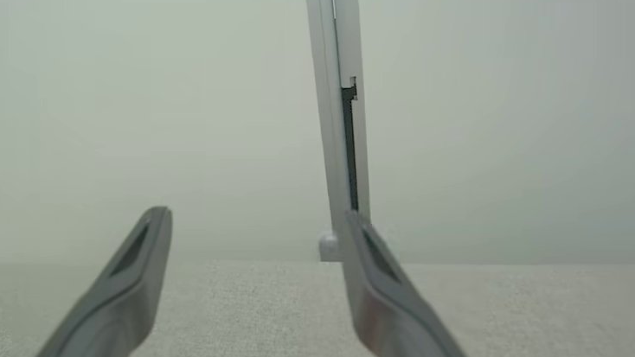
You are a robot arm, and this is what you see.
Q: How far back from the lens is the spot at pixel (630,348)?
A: It's about 301 mm away.
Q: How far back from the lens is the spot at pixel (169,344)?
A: It's about 327 mm away.
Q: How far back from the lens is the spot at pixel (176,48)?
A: It's about 653 mm away.
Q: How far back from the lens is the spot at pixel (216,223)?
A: It's about 763 mm away.
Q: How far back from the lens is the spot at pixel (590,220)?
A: It's about 664 mm away.
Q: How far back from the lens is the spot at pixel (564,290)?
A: It's about 374 mm away.
